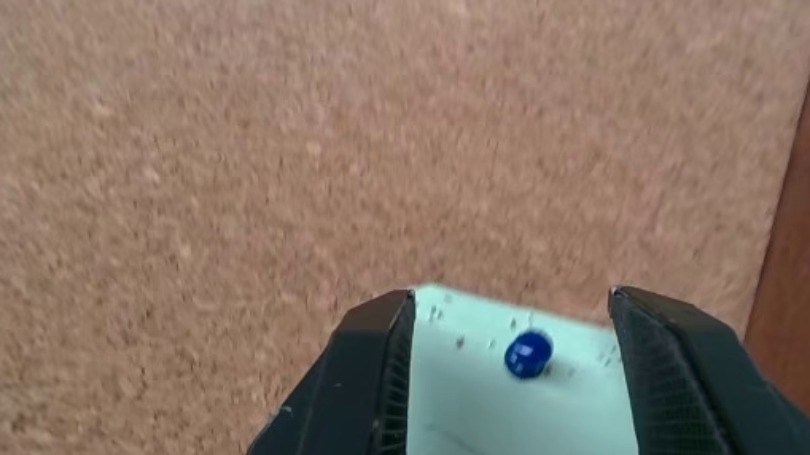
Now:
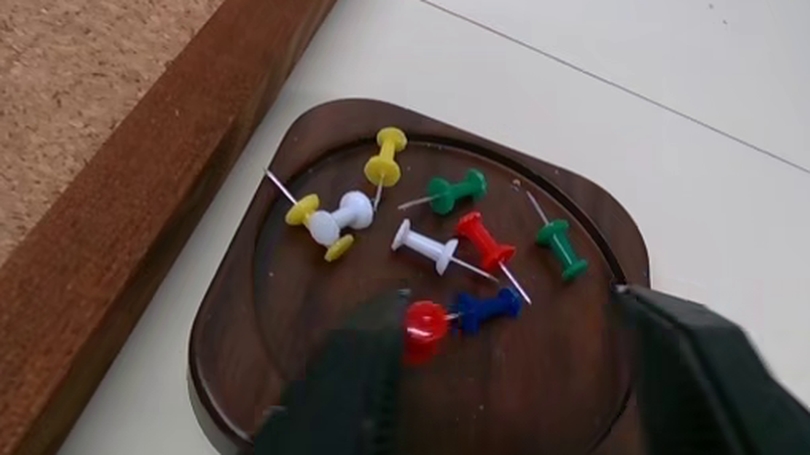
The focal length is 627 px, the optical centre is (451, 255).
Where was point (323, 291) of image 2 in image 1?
out of view
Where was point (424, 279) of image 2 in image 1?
out of view
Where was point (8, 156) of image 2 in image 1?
hidden
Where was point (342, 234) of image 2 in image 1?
out of view
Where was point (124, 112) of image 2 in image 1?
[752, 266]
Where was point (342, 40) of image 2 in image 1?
out of view
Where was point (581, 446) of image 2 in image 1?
out of view
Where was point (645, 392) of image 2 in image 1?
on the gripper
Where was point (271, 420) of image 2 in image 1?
on the gripper
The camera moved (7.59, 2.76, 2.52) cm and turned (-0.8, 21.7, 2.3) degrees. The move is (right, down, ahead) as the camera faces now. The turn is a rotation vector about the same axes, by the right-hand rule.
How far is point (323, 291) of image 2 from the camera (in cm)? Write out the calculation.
Match in image 1: out of view, so can't triangulate
Estimated depth ≈ 12.1 cm
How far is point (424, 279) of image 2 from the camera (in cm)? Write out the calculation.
Match in image 1: out of view, so can't triangulate
Estimated depth ≈ 13.5 cm
